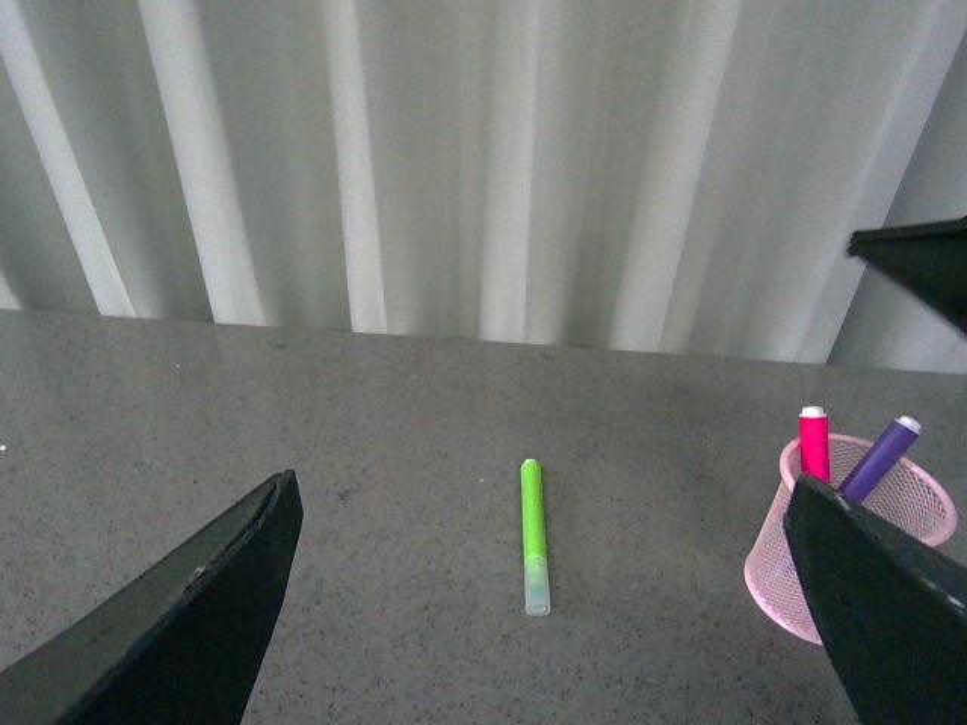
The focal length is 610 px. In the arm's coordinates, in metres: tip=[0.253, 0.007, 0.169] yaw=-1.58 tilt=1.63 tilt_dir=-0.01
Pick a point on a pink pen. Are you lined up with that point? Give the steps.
Pink pen: at (813, 423)
Where the gripper would land, going straight down: below the picture
Error right in the picture ≈ 0.165 m
Error up in the picture ≈ 0.185 m
Picture right, in the arm's axes = (cos(yaw), sin(yaw)) = (cos(-1.58), sin(-1.58)) = (-0.009, -1.000)
Picture up, in the arm's axes = (-sin(yaw), cos(yaw)) = (1.000, -0.009)
Move = error right · picture right + error up · picture up = 0.165 · (-0.009, -1.000) + 0.185 · (1.000, -0.009) = (0.184, -0.167) m
New position = tip + move = (0.253, 0.007) + (0.184, -0.167) = (0.437, -0.160) m
Distance to move = √(0.184² + (-0.167)²) = 0.248 m
Lined up (within 0.02 m)? 0.248 ≥ 0.02, so no
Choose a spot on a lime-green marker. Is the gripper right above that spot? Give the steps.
Lime-green marker: at (532, 491)
Where the gripper would land, going straight down: below the picture
Error right in the picture ≈ 0.034 m
Error up in the picture ≈ 0.284 m
Picture right, in the arm's axes = (cos(yaw), sin(yaw)) = (cos(-1.58), sin(-1.58)) = (-0.009, -1.000)
Picture up, in the arm's axes = (-sin(yaw), cos(yaw)) = (1.000, -0.009)
Move = error right · picture right + error up · picture up = 0.034 · (-0.009, -1.000) + 0.284 · (1.000, -0.009) = (0.284, -0.037) m
New position = tip + move = (0.253, 0.007) + (0.284, -0.037) = (0.537, -0.030) m
Distance to move = √(0.284² + (-0.037)²) = 0.286 m
Lined up (within 0.02 m)? 0.286 ≥ 0.02, so no
